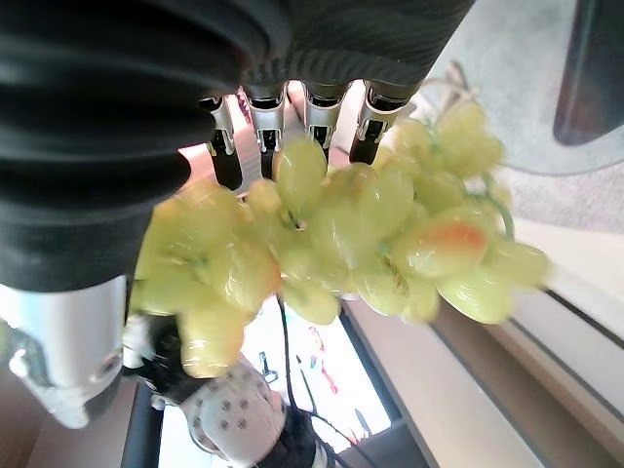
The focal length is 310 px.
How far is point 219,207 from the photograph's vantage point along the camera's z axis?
9.3cm

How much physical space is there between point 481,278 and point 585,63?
543mm

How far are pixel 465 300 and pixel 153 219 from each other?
0.357 ft

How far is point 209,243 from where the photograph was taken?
95 millimetres

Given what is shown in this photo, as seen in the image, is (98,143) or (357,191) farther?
(357,191)

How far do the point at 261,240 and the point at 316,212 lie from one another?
0.019 metres

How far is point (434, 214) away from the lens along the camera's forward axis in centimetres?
11.0

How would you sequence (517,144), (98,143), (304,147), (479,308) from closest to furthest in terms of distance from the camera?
(98,143) → (304,147) → (479,308) → (517,144)

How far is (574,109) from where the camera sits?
1.597ft

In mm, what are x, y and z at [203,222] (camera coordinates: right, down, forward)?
(-28, -8, 93)

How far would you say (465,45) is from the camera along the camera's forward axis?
0.595 m

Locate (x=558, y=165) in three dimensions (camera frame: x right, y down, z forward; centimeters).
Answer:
(48.5, -15.9, 57.7)

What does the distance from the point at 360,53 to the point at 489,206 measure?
85 mm

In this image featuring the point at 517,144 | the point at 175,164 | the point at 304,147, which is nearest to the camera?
the point at 175,164

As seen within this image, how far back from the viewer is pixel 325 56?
0.063 meters

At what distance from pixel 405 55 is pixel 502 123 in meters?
0.708

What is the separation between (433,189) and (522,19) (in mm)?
582

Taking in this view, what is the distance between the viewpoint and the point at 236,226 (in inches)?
3.75

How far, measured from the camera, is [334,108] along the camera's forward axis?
0.152 meters

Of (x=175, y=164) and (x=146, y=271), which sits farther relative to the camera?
(x=146, y=271)

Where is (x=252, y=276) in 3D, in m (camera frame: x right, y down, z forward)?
(-0.014, 0.008, 0.094)

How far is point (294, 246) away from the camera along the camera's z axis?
95mm

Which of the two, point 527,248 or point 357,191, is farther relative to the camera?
point 527,248
